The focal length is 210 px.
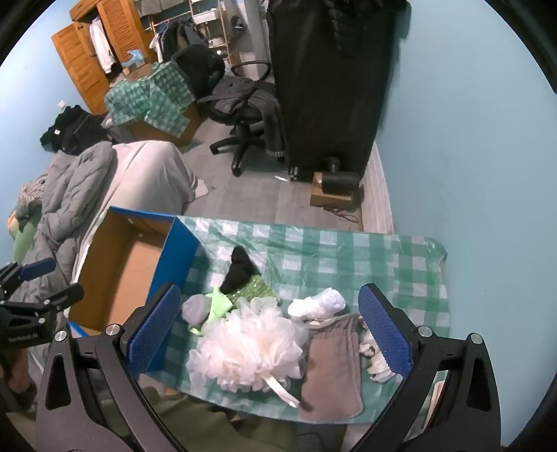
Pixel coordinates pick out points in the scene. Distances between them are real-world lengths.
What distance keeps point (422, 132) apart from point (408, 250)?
13.97 inches

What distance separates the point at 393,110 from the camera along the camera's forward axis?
65.1cm

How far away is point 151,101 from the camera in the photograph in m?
1.208

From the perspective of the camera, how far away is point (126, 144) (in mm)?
1171

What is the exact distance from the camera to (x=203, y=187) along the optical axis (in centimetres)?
146.6

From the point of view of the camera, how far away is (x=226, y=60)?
1.611 meters

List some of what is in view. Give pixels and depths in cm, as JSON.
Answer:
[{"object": "black sock", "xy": [240, 269], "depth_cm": 38.8}, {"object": "pale pink bath pouf", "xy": [251, 348], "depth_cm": 24.9}, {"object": "lime cloth", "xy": [219, 306], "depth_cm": 36.4}, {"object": "green beaded cloth", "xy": [256, 290], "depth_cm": 38.1}, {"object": "grey sock ball", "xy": [195, 309], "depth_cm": 35.3}, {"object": "brown-grey towel", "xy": [332, 369], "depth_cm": 26.8}]

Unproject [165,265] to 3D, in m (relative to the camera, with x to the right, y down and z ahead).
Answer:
(-0.182, 0.070, 0.344)

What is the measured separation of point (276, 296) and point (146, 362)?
0.330 m

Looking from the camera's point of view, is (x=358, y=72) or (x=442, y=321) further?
(x=358, y=72)

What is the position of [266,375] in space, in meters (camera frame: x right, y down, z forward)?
(-0.004, 0.204, 0.240)

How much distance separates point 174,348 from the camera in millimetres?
353

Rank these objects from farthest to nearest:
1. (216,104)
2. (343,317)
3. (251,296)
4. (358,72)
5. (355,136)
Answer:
(216,104), (355,136), (358,72), (251,296), (343,317)

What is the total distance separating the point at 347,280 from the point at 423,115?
50.6 cm

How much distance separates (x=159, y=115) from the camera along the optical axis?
1.311 m

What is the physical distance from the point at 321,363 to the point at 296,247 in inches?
9.04

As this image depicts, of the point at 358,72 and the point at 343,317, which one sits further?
the point at 358,72

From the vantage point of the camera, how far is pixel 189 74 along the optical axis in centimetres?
93.7
